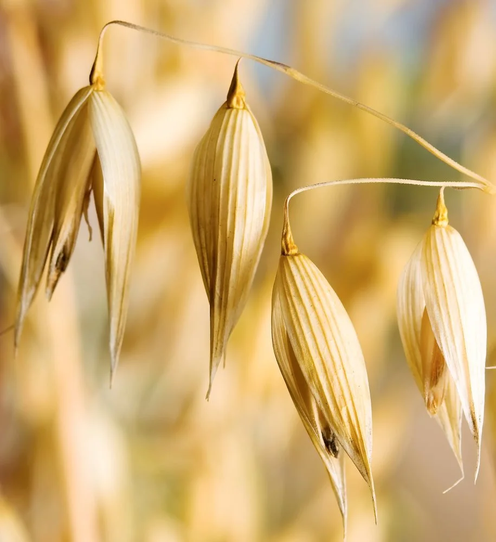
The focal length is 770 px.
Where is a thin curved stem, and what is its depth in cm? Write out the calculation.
Location: (287, 229)
Edge pixels: (284, 216), (490, 187)
Apparent span = √((490 - 284)² + (216 - 187)²) = 208 px
Physical span ≈ 1.6 cm
Depth = focal length × physical span / apparent span = 770 × 1.6 / 208 = 5.9 cm
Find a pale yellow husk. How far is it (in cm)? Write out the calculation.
Location: (230, 212)
Edge pixels: (208, 391), (236, 71)
Apparent span = √((236 - 208)² + (391 - 71)²) = 321 px
Physical span ≈ 2.5 cm
Depth = focal length × physical span / apparent span = 770 × 2.5 / 321 = 6.0 cm
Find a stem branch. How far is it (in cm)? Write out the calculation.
Location: (292, 74)
Edge pixels: (105, 25), (490, 182)
Apparent span = √((490 - 105)² + (182 - 25)²) = 416 px
Physical span ≈ 3.0 cm
Depth = focal length × physical span / apparent span = 770 × 3.0 / 416 = 5.6 cm
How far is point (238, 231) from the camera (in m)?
0.059
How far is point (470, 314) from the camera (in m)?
0.060
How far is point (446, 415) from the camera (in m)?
0.070
